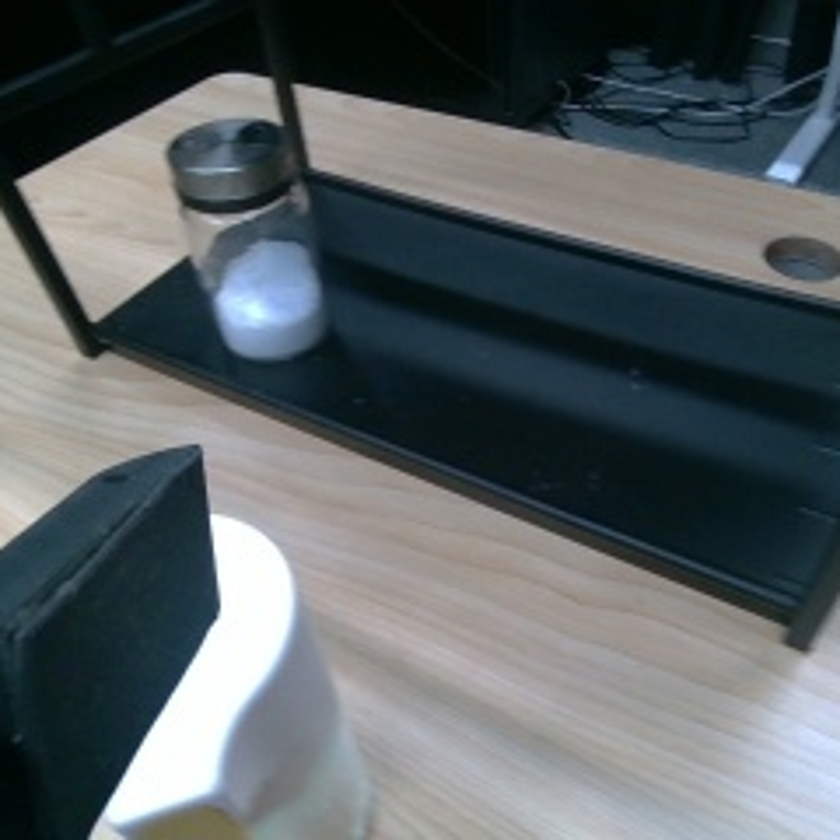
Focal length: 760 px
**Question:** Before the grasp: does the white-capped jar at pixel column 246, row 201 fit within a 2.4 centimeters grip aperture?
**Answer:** No.

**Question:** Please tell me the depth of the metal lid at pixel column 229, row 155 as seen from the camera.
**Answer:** 33.0 centimeters.

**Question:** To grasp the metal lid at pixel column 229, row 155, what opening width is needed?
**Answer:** 5.2 centimeters.

